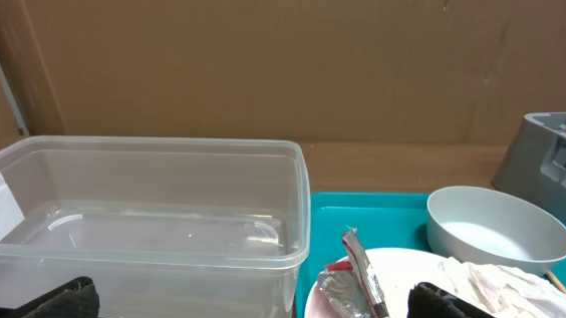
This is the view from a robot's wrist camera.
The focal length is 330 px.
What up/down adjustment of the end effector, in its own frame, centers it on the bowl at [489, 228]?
down by 13.1 cm

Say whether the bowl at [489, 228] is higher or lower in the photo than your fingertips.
higher

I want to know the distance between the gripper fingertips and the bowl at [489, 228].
36.6 cm

